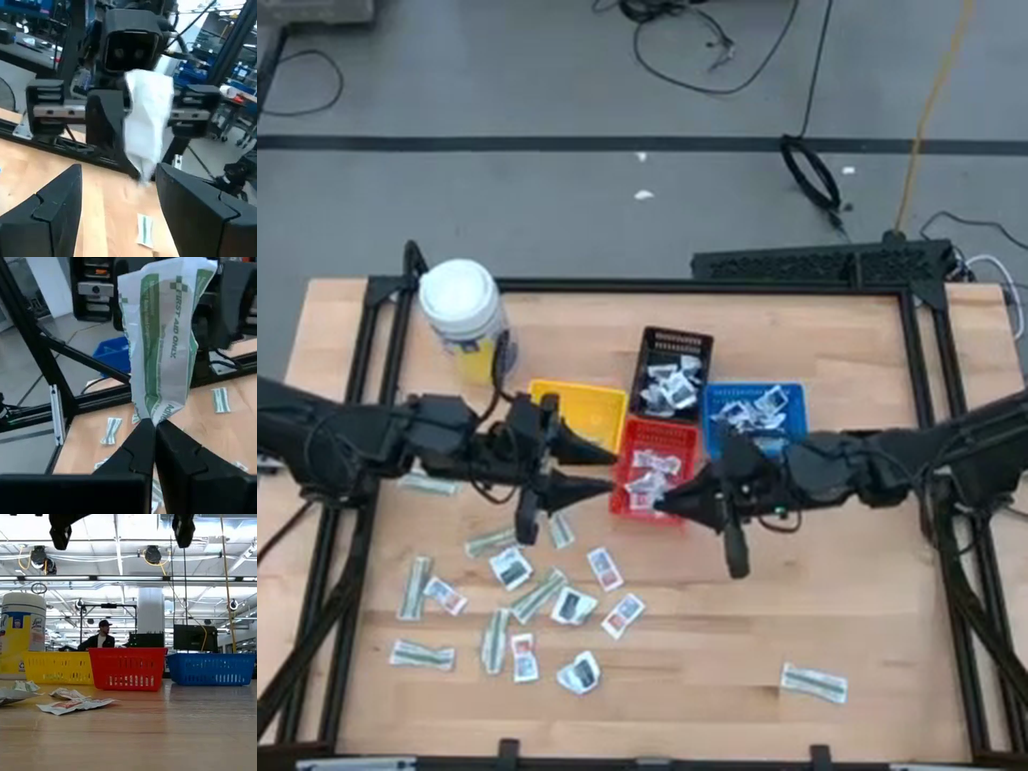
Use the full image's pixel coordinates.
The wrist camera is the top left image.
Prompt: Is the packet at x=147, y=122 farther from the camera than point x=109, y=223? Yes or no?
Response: No.

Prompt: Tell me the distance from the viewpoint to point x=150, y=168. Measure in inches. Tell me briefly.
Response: Point x=150, y=168 has a depth from the camera of 5.9 in.

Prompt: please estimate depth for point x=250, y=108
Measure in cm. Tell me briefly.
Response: The depth of point x=250, y=108 is 461.4 cm.

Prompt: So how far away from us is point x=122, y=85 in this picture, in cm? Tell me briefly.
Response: Relative to the camera, point x=122, y=85 sits at a depth of 22.5 cm.

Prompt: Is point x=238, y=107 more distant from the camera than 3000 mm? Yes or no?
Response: Yes.

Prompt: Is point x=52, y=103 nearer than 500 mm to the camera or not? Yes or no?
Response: Yes.

